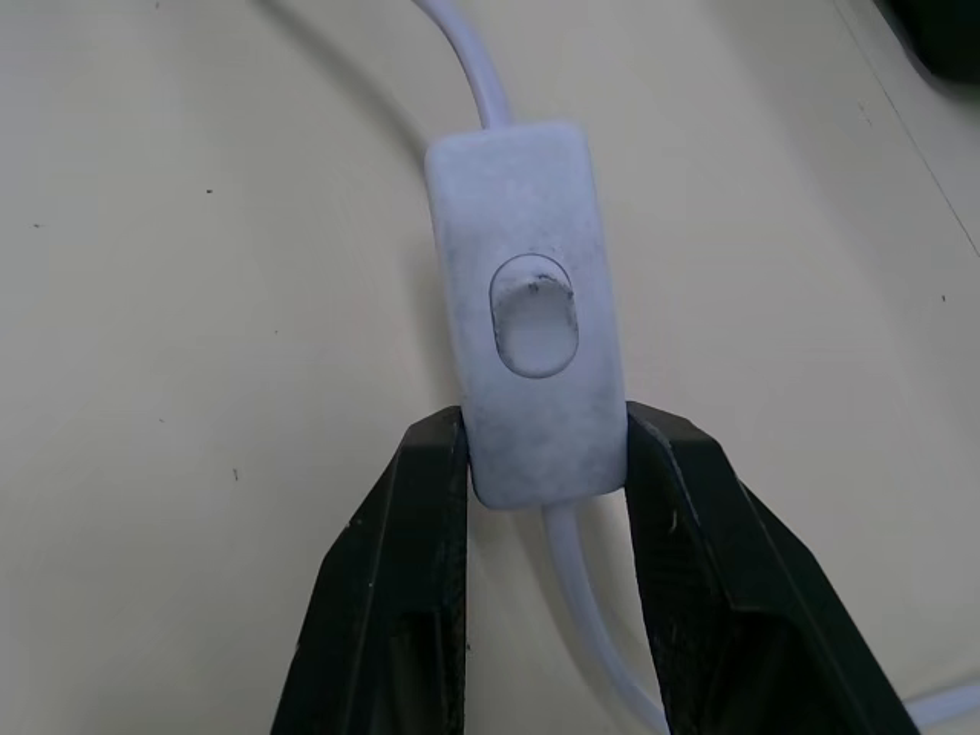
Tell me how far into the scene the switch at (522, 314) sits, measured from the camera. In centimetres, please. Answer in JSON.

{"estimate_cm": 8}

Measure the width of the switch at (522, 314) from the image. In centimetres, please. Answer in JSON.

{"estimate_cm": 1}

